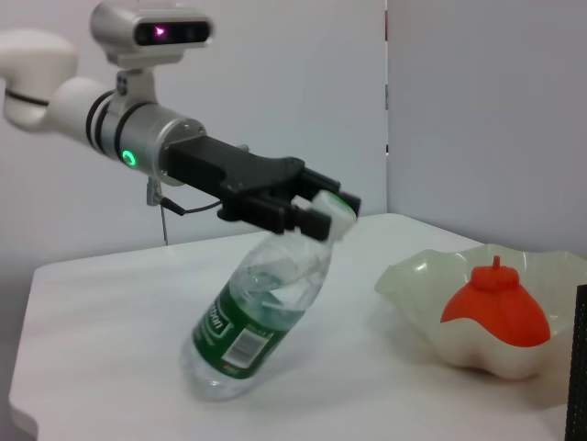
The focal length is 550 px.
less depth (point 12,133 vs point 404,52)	Point 12,133.
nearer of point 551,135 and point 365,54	Point 551,135.
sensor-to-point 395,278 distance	528 mm.
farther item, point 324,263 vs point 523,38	Point 523,38.
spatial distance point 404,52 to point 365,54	66 mm.
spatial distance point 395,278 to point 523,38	373 mm.
